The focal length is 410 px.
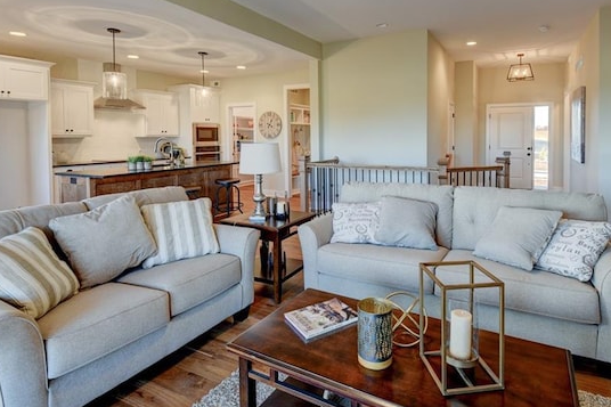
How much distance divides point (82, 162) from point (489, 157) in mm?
8223

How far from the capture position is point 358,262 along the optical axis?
274cm

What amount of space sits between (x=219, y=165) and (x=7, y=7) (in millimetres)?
3389

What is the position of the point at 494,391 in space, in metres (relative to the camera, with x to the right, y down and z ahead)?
(0.59, 0.58, 1.29)

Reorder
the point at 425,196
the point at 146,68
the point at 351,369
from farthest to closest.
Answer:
the point at 146,68 > the point at 425,196 > the point at 351,369

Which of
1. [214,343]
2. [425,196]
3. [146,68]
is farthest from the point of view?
[146,68]

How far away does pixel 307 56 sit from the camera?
6.26m

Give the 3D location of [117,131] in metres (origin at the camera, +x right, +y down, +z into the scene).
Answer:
(-3.53, -1.36, 7.80)

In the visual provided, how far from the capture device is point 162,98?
27.4 feet

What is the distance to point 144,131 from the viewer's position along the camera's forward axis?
8195 mm

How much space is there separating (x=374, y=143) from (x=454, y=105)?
2987 millimetres

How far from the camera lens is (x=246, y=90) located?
29.6 ft

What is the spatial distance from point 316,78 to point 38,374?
572 centimetres

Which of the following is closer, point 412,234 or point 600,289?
point 600,289

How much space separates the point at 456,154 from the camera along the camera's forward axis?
859 cm

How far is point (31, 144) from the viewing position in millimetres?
6396

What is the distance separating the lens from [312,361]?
4.81ft

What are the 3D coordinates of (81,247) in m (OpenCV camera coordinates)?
(-1.19, 0.23, 2.22)

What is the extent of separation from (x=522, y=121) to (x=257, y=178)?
7428mm

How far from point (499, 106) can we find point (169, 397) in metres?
9.00

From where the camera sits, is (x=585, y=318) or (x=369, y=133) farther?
(x=369, y=133)

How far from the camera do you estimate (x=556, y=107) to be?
27.7 ft

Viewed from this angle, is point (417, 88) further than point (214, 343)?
Yes
